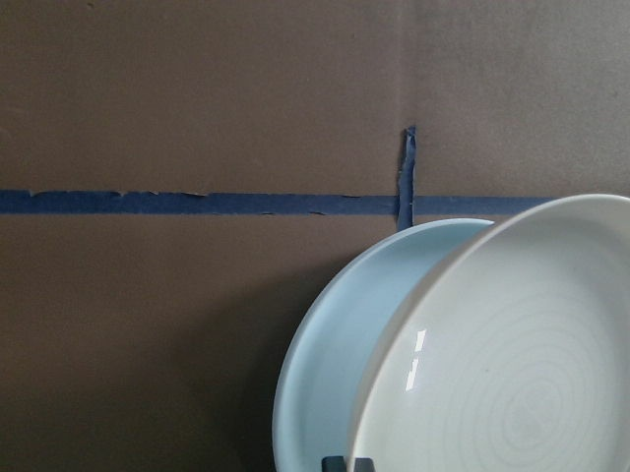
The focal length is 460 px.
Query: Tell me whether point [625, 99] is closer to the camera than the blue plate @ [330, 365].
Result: no
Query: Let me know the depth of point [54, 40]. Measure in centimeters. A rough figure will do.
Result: 18 cm, roughly.
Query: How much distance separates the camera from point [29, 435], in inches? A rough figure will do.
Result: 8 in from the camera.
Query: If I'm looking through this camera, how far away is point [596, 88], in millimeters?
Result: 250 mm.
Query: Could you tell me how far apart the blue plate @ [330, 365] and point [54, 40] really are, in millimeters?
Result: Best guess: 174 mm.
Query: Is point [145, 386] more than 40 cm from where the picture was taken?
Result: no
